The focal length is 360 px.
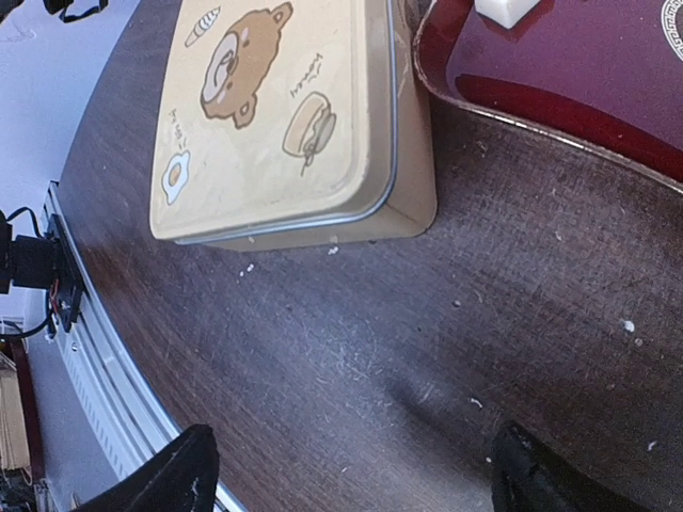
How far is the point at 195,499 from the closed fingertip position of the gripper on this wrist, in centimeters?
4.7

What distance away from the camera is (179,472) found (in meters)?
0.070

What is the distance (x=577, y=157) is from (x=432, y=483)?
13.4 centimetres

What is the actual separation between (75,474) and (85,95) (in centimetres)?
53.3

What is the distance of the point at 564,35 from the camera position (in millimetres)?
111

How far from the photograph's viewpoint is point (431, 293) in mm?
132

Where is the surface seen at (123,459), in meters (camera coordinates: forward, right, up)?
(0.236, -0.193, -0.177)

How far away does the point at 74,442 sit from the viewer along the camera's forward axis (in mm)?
307

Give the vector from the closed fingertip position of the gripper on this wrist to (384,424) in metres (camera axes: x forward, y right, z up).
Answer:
(0.042, 0.014, -0.014)

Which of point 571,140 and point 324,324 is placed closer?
point 571,140

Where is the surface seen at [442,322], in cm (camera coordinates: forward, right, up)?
(12.8, 3.5, -2.5)

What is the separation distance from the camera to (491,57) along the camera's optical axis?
12.7cm

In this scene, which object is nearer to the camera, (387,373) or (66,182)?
(387,373)

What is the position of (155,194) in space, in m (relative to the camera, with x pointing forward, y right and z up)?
(0.145, -0.085, 0.026)

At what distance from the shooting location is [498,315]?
118 millimetres

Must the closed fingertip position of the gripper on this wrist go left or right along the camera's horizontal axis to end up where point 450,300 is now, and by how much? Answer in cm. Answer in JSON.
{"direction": "right", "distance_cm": 3.6}

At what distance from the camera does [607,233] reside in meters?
0.101

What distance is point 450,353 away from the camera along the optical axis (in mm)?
125

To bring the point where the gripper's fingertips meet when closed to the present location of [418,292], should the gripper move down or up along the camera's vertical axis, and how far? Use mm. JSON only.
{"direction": "up", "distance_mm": 40}

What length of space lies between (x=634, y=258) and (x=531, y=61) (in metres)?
0.085

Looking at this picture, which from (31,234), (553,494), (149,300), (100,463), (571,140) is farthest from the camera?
(31,234)

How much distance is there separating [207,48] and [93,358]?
29.9 cm

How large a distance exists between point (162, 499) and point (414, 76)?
0.498ft

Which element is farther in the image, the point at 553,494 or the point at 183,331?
the point at 183,331

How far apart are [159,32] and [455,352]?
0.412 metres

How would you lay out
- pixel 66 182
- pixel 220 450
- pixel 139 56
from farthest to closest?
1. pixel 66 182
2. pixel 139 56
3. pixel 220 450

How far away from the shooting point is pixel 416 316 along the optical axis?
13.4 cm
